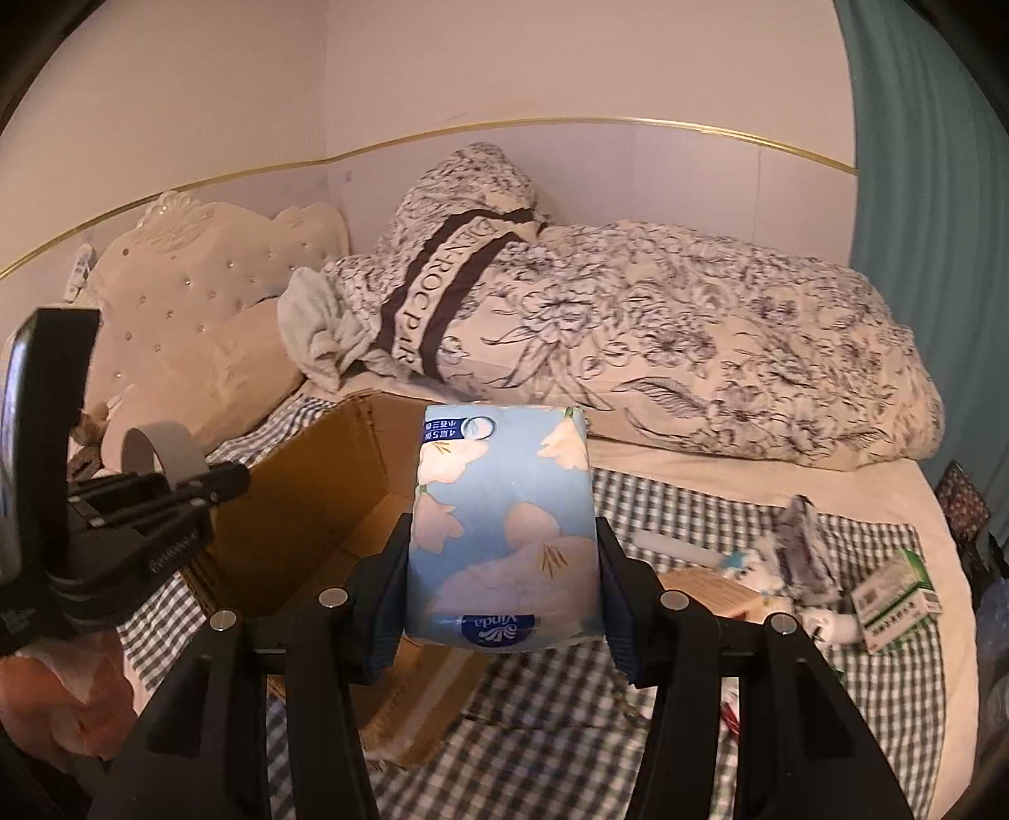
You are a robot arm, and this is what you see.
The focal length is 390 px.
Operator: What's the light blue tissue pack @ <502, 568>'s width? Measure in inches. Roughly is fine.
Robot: 2in
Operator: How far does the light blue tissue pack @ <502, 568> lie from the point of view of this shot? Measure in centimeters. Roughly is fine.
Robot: 9cm
